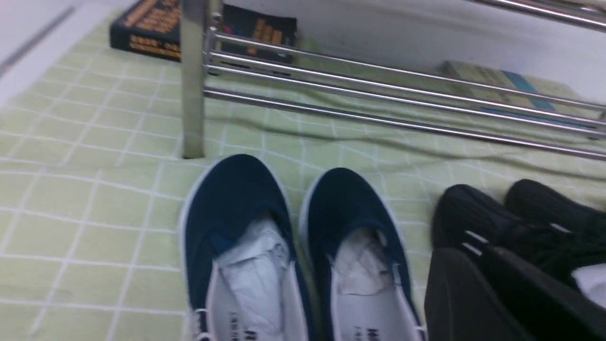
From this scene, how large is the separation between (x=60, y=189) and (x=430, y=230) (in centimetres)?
37.8

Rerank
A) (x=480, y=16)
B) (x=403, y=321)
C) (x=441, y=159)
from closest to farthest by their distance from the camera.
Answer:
(x=403, y=321), (x=441, y=159), (x=480, y=16)

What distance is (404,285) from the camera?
0.985 ft

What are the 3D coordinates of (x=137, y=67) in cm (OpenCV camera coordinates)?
(-24.6, -15.8, 62.5)

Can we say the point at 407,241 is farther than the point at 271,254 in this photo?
Yes

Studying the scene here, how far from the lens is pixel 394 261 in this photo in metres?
0.315

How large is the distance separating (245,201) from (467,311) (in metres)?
0.258

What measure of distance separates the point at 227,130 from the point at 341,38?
0.356 metres

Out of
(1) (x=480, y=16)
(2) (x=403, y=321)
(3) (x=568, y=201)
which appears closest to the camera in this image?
(2) (x=403, y=321)

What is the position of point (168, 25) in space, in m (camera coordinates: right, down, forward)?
(-0.209, -0.228, 0.653)

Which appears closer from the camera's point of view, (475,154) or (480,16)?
(475,154)

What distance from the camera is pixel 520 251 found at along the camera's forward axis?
35.0 centimetres

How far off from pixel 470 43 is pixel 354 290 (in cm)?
63.8

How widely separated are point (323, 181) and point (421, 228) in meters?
0.138

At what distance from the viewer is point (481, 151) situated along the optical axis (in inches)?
25.92

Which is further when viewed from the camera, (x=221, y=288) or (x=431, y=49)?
(x=431, y=49)

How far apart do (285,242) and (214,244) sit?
50 mm

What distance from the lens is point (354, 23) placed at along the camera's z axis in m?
0.777

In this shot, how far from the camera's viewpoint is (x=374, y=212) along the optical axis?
353mm

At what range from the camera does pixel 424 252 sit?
44.3 centimetres

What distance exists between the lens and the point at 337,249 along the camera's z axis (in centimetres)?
31.2

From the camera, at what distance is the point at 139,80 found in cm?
59.7

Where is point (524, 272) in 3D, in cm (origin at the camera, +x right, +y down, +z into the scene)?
(5.1, 2.3, 10.1)
